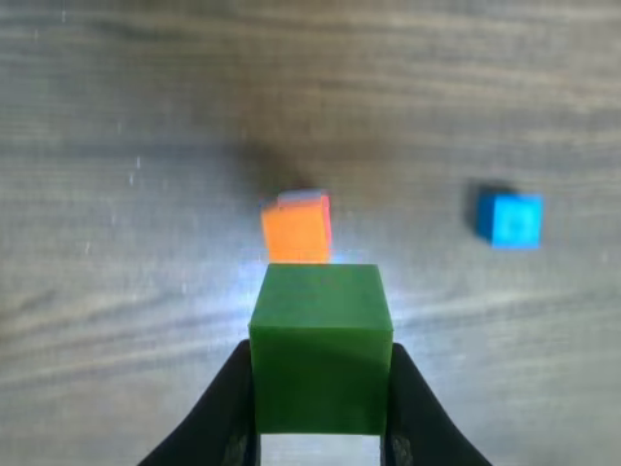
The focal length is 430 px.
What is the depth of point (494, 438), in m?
0.281
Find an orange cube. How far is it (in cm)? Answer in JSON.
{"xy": [296, 218], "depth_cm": 19.0}
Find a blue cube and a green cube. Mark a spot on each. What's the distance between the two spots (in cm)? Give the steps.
Blue cube: pixel (509, 219), depth ≈ 23.1 cm
Green cube: pixel (322, 325), depth ≈ 7.6 cm
Gap across the image ≈ 10.6 cm
Depth gap = 23.1 - 7.6 = 15.5 cm
Total distance = sqrt(gap across the image^2 + depth gap^2) = sqrt(10.6^2 + 15.5^2) = 18.8 cm
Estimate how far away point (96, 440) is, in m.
0.281
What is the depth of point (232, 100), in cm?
24.7
